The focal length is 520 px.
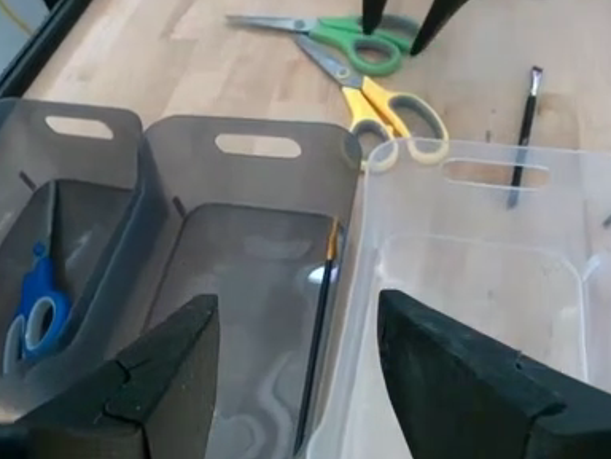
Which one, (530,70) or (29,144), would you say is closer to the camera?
(29,144)

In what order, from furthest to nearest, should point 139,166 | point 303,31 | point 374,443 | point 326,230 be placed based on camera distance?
point 303,31 > point 326,230 > point 139,166 > point 374,443

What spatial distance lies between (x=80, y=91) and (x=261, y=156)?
24.7 centimetres

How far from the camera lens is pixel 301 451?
0.911 feet

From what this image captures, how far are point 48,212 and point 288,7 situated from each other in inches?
12.03

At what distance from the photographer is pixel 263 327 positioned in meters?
0.322

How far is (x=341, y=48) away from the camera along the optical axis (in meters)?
0.461

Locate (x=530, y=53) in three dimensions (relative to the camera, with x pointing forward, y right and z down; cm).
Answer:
(43.9, 18.3, -14.4)

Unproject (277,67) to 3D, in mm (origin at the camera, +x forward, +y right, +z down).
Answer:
(461, -26, -145)

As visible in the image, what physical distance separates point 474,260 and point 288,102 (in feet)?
0.653

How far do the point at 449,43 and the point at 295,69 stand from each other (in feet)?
0.439

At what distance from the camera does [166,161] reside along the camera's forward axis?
34.2 cm

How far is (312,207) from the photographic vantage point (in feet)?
1.193

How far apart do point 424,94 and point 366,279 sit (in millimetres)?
176

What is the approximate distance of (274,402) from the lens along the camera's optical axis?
0.969 feet

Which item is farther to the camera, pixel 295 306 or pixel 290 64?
pixel 290 64

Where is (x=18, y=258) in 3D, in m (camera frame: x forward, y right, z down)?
(0.367, -0.217, 0.022)

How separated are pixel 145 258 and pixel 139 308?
3.3 cm

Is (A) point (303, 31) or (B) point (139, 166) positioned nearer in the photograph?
(B) point (139, 166)

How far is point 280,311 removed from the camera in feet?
1.072

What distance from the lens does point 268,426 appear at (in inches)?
11.35

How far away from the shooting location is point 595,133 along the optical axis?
38.8 centimetres

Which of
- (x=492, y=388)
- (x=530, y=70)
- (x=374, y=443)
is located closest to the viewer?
(x=492, y=388)
